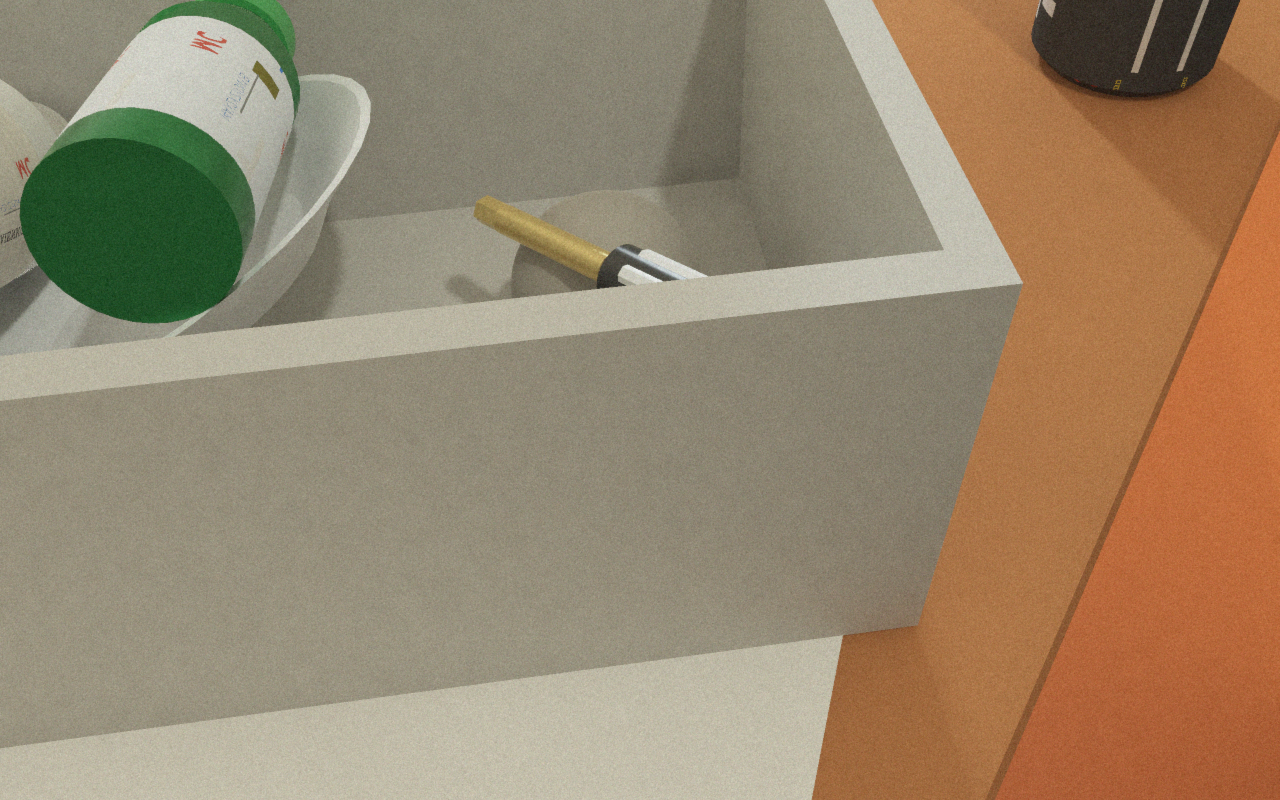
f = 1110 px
**Question:** If you stretched a string from the bottle at x=168, y=163 straight to the point at x=1006, y=156, how long would it be (inches)?
**Answer:** 12.3

**Question:** How far do you reckon the point at x=778, y=692 is from the point at x=395, y=650 (inches)?
**Answer:** 3.7

**Question:** dist the point at x=465, y=150 to the point at x=252, y=145 (inches)?
**Answer:** 5.7

**Question:** How far is the bottle at x=168, y=163 from where the picture was taken (inches)?
**Answer:** 8.6

**Question:** Compute the depth of the point at x=252, y=145 in camera coordinates. (in inches)
**Answer:** 9.7

